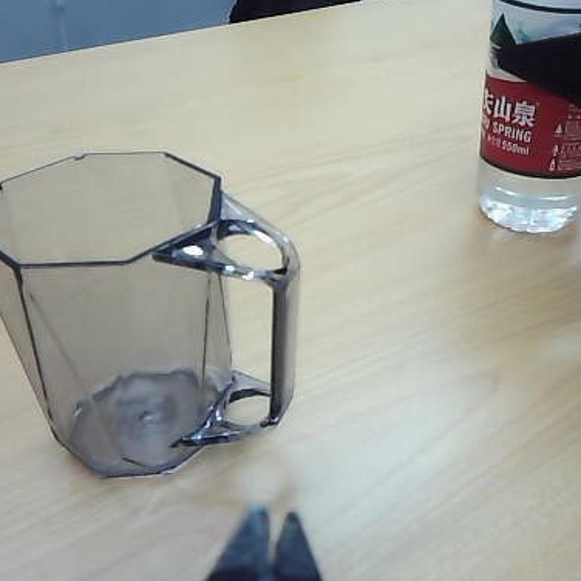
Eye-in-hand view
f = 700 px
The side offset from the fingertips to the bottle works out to 4.4 inches right.
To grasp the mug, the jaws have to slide left.
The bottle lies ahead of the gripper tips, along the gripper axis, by 11.6 inches.
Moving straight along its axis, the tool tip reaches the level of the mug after 4.7 inches.
